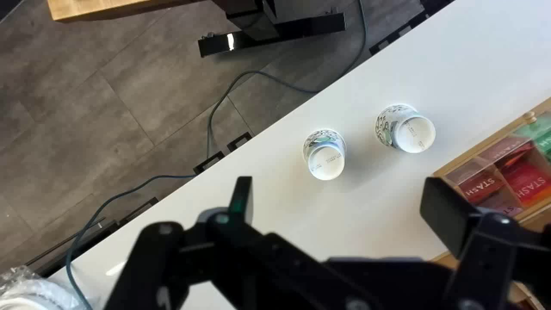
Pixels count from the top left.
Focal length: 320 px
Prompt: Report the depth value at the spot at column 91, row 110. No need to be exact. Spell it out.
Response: one hundred sixty-three centimetres

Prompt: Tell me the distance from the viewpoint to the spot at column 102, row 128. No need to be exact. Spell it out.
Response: one hundred sixty-four centimetres

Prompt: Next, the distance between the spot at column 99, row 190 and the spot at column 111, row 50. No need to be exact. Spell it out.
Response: seventy-four centimetres

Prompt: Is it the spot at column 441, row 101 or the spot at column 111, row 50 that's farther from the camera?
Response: the spot at column 111, row 50

